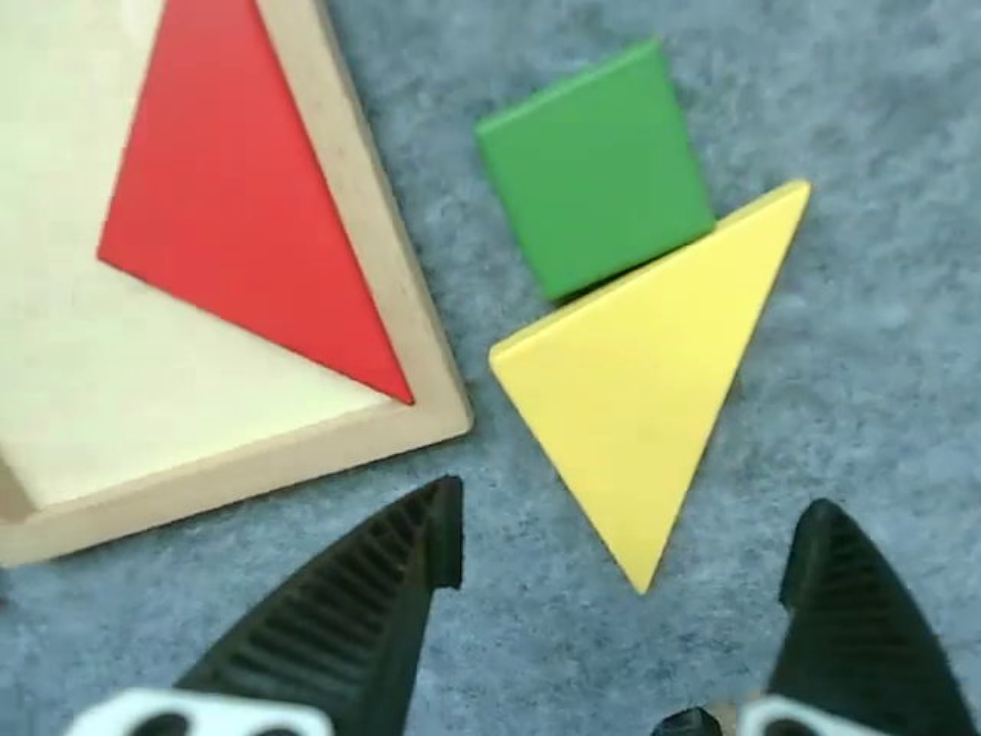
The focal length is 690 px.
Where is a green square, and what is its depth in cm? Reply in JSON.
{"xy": [597, 161], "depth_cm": 12.4}
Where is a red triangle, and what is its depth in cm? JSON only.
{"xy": [230, 198], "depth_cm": 13.0}
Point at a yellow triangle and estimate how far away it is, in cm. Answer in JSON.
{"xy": [644, 384], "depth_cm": 14.0}
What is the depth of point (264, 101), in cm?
12.4
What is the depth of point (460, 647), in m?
0.180
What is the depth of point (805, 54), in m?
0.126
